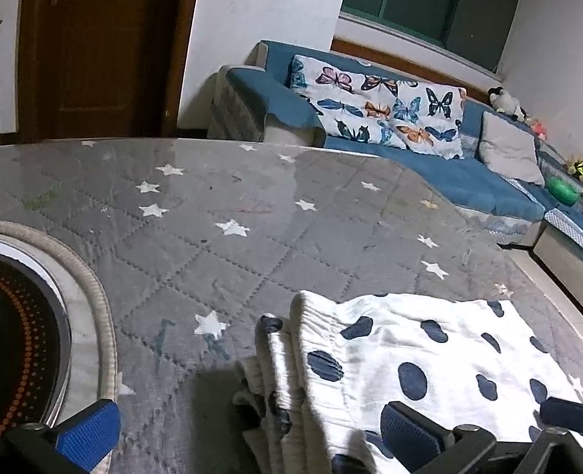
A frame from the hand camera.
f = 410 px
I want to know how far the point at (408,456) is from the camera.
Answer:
0.106 metres
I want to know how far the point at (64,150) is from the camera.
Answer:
0.417 metres
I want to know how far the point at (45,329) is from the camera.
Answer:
0.208 metres
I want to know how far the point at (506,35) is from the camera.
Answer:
3.103 metres
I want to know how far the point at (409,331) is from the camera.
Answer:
0.217 metres
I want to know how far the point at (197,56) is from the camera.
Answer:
1.934 metres
